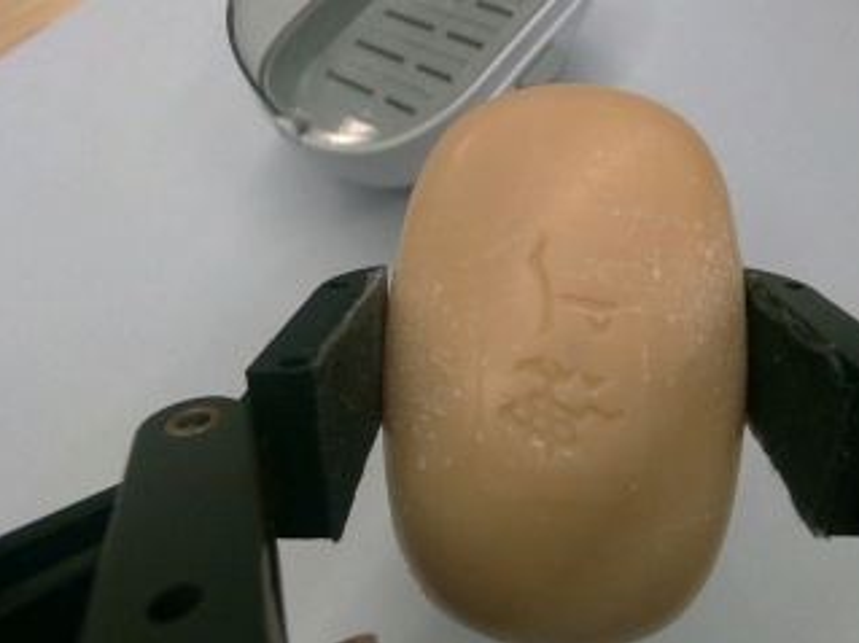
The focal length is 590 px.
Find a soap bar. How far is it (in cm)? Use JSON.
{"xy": [564, 369], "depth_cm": 7.6}
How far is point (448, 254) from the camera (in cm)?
8.3
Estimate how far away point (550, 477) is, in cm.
7.5
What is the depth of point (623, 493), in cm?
7.5
